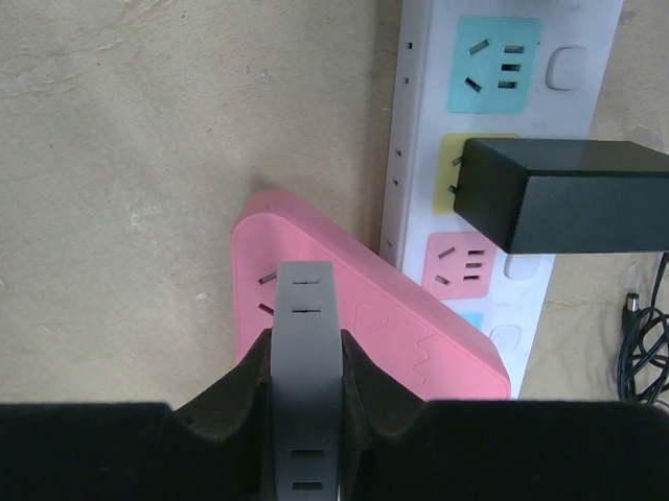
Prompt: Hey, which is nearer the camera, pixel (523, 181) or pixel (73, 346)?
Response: Pixel (523, 181)

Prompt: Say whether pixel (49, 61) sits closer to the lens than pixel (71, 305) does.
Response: Yep

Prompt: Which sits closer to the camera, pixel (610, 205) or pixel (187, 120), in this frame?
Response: Pixel (610, 205)

